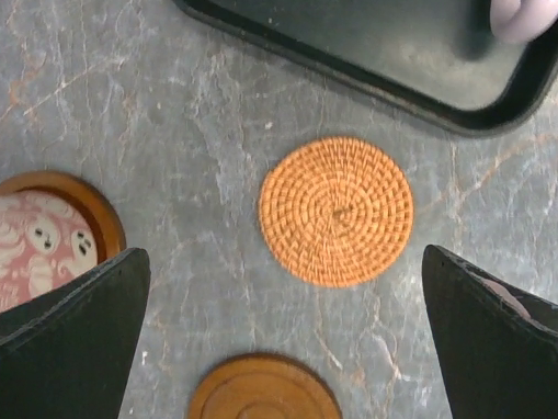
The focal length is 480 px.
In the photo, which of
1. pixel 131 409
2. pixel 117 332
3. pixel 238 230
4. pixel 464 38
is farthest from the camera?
pixel 131 409

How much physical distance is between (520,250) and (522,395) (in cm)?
24.2

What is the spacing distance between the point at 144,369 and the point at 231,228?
0.409ft

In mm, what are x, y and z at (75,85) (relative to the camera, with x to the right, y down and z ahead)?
(-138, -84, 320)

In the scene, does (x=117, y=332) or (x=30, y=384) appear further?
(x=117, y=332)

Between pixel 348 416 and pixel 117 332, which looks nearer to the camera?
pixel 117 332

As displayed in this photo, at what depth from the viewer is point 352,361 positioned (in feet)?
1.069

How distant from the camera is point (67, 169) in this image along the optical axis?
33.0 centimetres

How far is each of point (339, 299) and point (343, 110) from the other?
0.412 feet

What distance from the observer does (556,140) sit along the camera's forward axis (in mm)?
285

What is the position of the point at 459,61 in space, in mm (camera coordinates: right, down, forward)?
(111, -90, 284)

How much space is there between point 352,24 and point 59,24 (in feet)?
0.636

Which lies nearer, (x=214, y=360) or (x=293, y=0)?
(x=293, y=0)

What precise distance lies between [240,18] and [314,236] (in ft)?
0.479

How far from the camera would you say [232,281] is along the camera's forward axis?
327 mm

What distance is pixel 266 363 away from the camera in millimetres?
323

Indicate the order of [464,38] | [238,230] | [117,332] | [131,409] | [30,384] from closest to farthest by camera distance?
[30,384] → [117,332] → [464,38] → [238,230] → [131,409]

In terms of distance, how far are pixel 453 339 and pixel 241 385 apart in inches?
9.36

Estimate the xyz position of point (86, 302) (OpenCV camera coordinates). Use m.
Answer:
(-0.042, 0.020, 0.104)

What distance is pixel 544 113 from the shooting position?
0.284 metres

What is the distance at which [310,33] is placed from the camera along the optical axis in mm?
293

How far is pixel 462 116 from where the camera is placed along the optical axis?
0.929 ft

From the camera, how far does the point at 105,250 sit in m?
0.322
